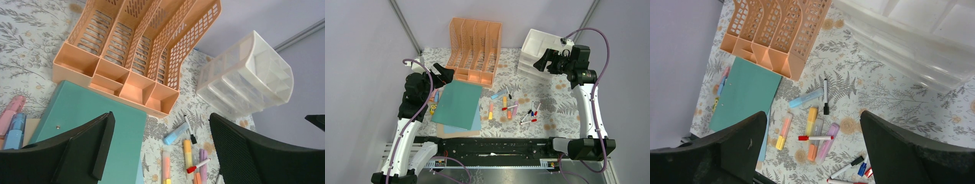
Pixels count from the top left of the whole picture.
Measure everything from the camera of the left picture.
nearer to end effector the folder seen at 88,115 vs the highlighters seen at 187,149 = folder
